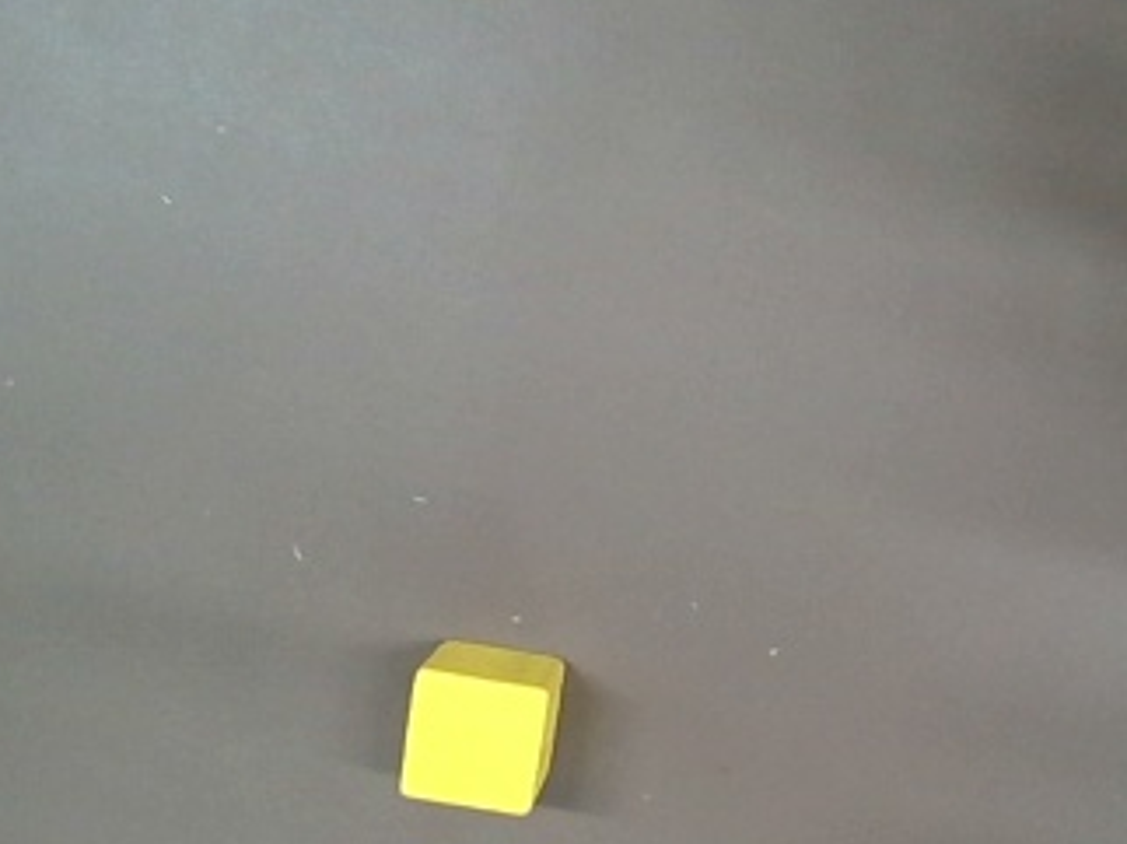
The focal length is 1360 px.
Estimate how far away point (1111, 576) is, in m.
0.535
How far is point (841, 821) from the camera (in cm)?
55.2
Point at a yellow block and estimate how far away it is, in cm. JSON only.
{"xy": [481, 709], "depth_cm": 49.6}
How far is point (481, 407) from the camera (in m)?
0.527
